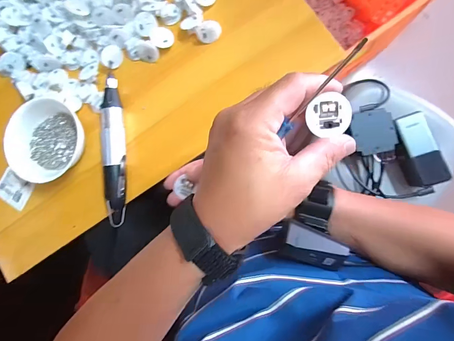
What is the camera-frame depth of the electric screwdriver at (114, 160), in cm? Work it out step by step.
Opposite edges: (111, 75), (115, 227)
True size parallel to the image plane ≈ 21.9 cm
Size in pixels = √((115 − 111)² + (227 − 75)²) = 152 px
Focal length ≈ 290 px
Distance from the camera = focal length × true size / size in pixels = 290 × 21.9 / 152 = 41.8 cm
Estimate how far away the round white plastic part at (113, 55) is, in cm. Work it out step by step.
Opposite edges: (111, 44), (111, 69)
True size parallel to the image plane ≈ 3.7 cm
Size in pixels = 69 − 44 = 25 px
Distance from the camera = focal length × true size / size in pixels = 290 × 3.7 / 25 = 42.9 cm
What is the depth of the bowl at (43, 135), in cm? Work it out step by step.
Opposite edges: (43, 97), (43, 184)
True size parallel to the image plane ≈ 12.6 cm
Size in pixels = 184 − 97 = 87 px
Distance from the camera = focal length × true size / size in pixels = 290 × 12.6 / 87 = 42.0 cm
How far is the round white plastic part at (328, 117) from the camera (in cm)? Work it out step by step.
Opposite edges: (304, 114), (352, 114)
True size parallel to the image plane ≈ 3.5 cm
Size in pixels = 352 − 304 = 48 px
Distance from the camera = focal length × true size / size in pixels = 290 × 3.5 / 48 = 21.1 cm
